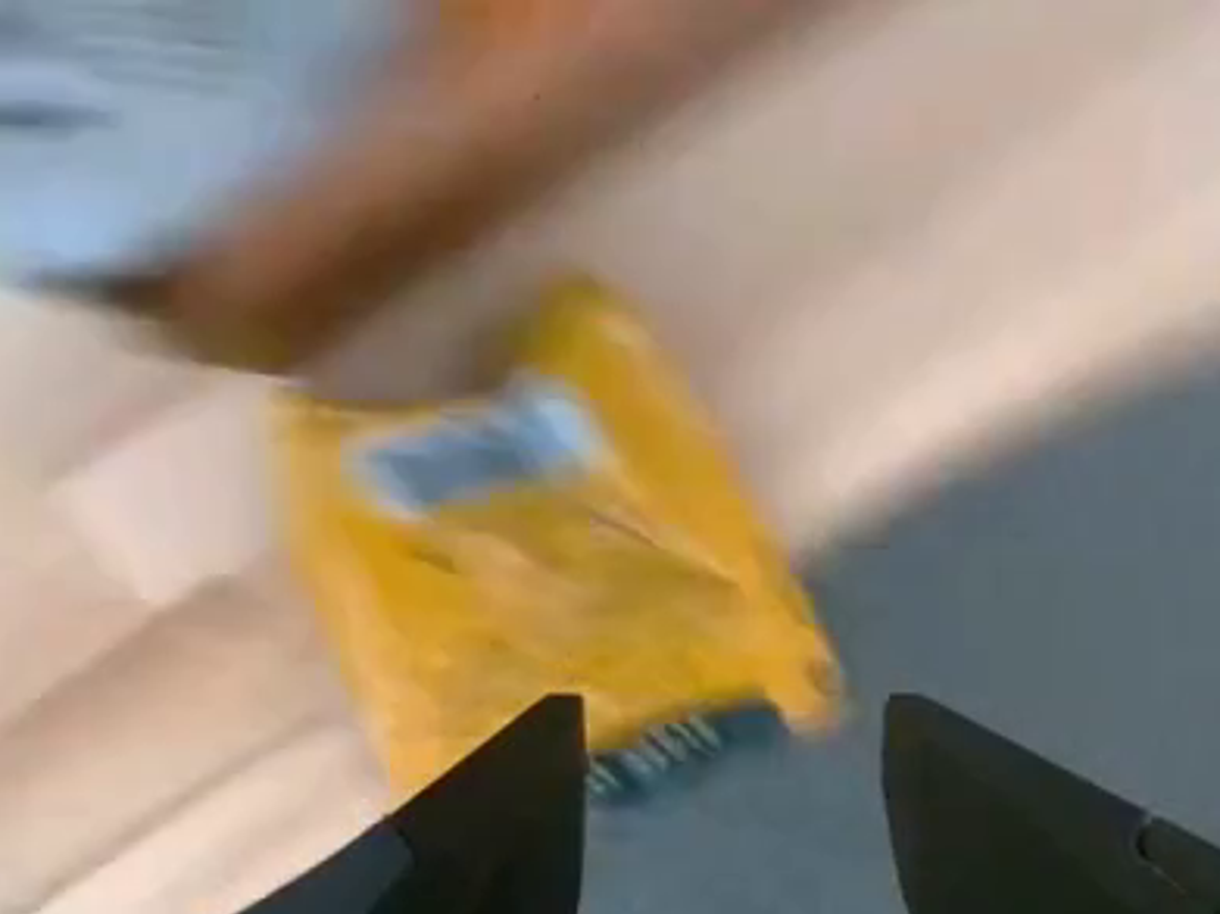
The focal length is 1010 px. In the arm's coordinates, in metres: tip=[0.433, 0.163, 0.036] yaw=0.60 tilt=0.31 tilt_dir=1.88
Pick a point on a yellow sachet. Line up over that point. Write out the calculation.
Yellow sachet: at (547, 547)
Spot straight below the gripper: (698, 692)
Offset right in the picture ≈ -0.021 m
Offset up in the picture ≈ 0.021 m
Picture right, in the arm's axes = (cos(yaw), sin(yaw)) = (cos(0.60), sin(0.60)) = (0.825, 0.565)
Picture up, in the arm's axes = (-sin(yaw), cos(yaw)) = (-0.565, 0.825)
Move = offset right · picture right + offset up · picture up = -0.021 · (0.825, 0.565) + 0.021 · (-0.565, 0.825) = (-0.029, 0.005) m
New position = tip + move = (0.433, 0.163) + (-0.029, 0.005) = (0.404, 0.168) m
Length of the move = √((-0.029)² + 0.005²) = 0.029 m
Already lined up (within 0.02 m)? 0.029 ≥ 0.02, so no
